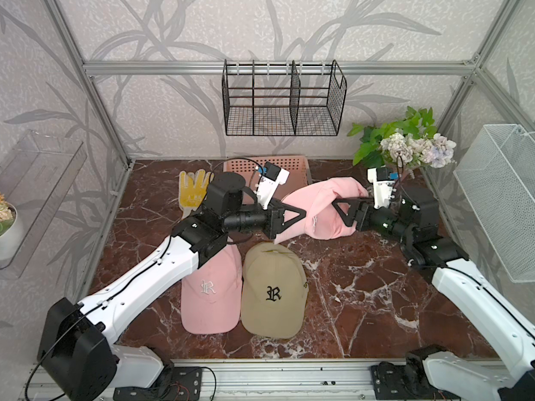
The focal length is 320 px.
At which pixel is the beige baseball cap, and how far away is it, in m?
(275, 291), 0.831 m
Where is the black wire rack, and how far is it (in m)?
(258, 99), 1.068 m
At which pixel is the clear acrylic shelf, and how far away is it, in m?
(38, 176), 0.758 m
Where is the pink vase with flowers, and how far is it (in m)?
(406, 146), 0.852 m
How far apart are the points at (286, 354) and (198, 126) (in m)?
0.792
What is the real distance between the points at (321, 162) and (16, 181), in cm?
94.3
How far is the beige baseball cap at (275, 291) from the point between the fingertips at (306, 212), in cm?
26.8
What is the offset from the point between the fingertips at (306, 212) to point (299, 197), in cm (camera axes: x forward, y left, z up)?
-0.3, 1.5, 3.5
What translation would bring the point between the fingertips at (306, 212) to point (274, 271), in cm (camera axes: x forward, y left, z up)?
14.7, 6.3, -16.7
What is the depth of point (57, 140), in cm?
87.6
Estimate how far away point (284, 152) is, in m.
1.254
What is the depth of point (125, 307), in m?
0.441
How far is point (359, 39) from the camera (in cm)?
92.0
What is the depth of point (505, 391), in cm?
45.8
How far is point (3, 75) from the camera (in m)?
0.696
